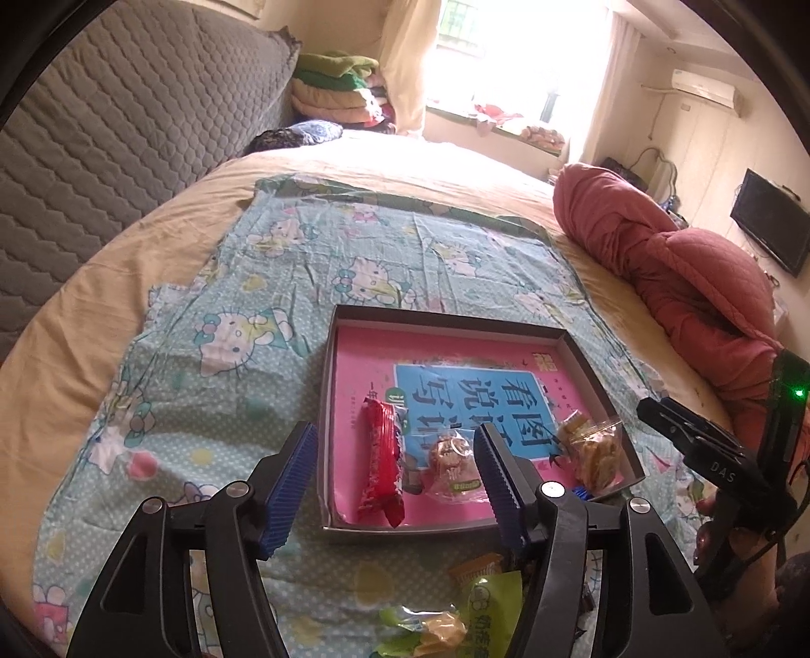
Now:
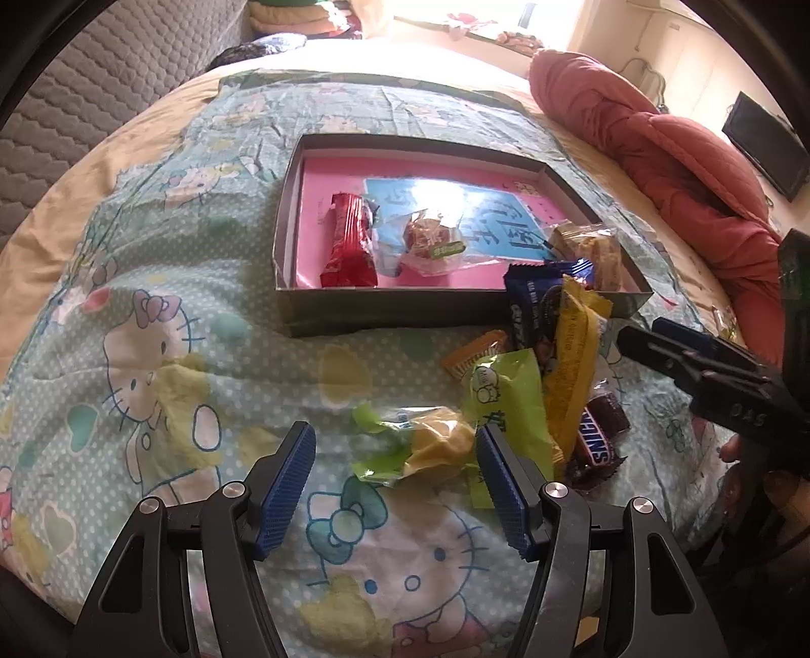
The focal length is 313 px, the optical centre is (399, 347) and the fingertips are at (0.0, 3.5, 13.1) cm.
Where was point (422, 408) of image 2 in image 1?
[430, 612]
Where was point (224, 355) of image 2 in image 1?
[278, 565]
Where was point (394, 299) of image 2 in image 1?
[417, 536]
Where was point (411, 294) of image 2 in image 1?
[431, 533]
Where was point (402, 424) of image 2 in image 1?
[414, 626]
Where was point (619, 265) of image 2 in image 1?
[617, 460]
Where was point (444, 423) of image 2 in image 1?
[445, 627]
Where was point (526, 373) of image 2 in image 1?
[511, 594]
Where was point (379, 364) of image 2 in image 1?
[401, 575]
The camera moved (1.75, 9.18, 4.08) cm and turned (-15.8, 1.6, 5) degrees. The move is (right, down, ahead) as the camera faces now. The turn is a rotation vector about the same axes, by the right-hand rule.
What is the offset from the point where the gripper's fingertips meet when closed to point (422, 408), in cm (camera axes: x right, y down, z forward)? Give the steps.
In image 1: (430, 612)
Lens distortion: too large to triangulate
Estimated depth ≈ 14.4 cm
Right of the camera = (x - centre x) · depth / focal length = (422 - 399) · 14.4 / 313 = 1.1 cm
Down from the camera = (y - centre y) · depth / focal length = (408 - 347) · 14.4 / 313 = 2.8 cm
From the fingertips = (right, down, depth) - fingertips = (1.1, 2.8, 14.4) - (0.0, 3.5, 13.1) = (1.1, -0.7, 1.3) cm
Between the fingers? maybe
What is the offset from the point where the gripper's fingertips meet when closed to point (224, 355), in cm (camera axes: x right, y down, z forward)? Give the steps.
In image 1: (278, 565)
Lens distortion: too large to triangulate
Estimated depth ≈ 13.8 cm
Right of the camera ≈ -8.7 cm
Down from the camera ≈ 0.4 cm
From the fingertips = (right, down, depth) - fingertips = (-8.7, 0.4, 13.8) - (0.0, 3.5, 13.1) = (-8.7, -3.1, 0.7) cm
Between the fingers? no
